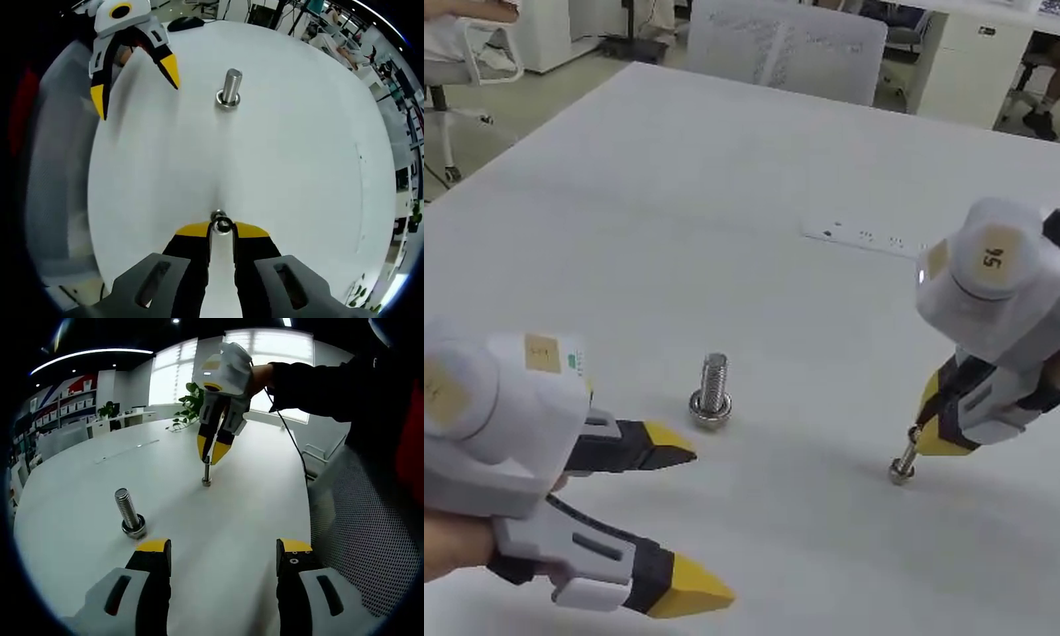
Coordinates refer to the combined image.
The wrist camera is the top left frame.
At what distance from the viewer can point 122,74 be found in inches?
8.19

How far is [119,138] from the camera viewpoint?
178mm

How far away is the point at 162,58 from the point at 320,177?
0.994ft

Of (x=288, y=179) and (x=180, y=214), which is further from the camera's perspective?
(x=288, y=179)

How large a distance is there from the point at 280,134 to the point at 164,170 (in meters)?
0.18

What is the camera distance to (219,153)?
0.19 m

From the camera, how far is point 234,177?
0.592ft

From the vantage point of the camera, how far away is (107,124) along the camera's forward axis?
181 mm

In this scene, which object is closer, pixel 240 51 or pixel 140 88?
pixel 140 88

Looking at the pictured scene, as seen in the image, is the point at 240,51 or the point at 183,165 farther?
the point at 240,51

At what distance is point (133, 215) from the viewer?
157 millimetres

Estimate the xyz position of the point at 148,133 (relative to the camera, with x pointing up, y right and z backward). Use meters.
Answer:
(0.041, -0.100, -0.183)

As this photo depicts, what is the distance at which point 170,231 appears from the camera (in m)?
0.16

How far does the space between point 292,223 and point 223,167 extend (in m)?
0.13

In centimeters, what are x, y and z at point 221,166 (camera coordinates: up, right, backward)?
(-0.6, 0.6, -18.2)

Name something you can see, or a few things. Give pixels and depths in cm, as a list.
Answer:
- small washer (221, 224): 12.2 cm

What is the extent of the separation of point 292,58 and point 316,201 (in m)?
0.36

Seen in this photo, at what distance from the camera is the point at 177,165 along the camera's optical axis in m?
0.18
